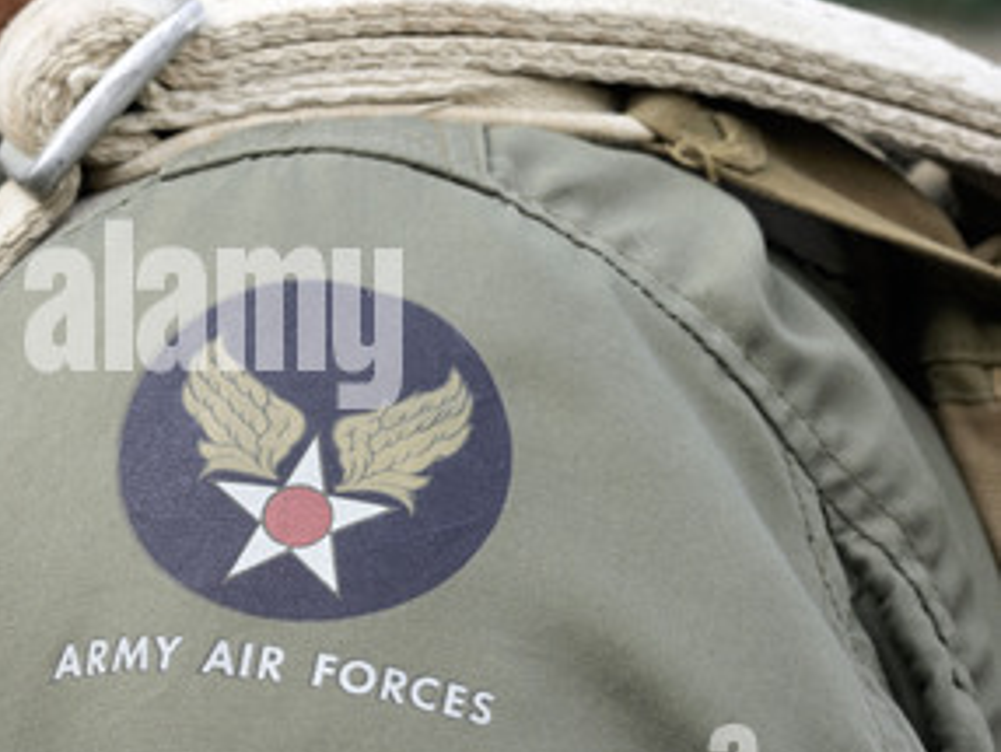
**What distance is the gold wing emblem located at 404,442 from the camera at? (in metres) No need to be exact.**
~0.67 m

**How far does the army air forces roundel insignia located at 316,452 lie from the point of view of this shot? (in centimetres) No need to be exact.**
~67 cm

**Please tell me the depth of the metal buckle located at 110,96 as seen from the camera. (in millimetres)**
~738 mm

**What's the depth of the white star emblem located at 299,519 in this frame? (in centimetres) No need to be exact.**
~66 cm

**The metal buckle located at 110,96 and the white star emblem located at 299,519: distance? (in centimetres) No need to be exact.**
~12 cm

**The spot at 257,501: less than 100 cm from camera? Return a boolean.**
true

